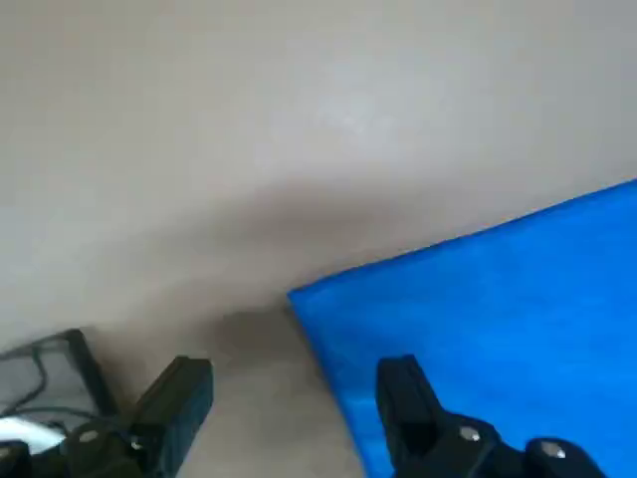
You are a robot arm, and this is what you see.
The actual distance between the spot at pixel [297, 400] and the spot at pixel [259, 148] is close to 15.9 cm.
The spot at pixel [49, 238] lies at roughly 23.4 cm from the camera.
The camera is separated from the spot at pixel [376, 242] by 22.9 cm.
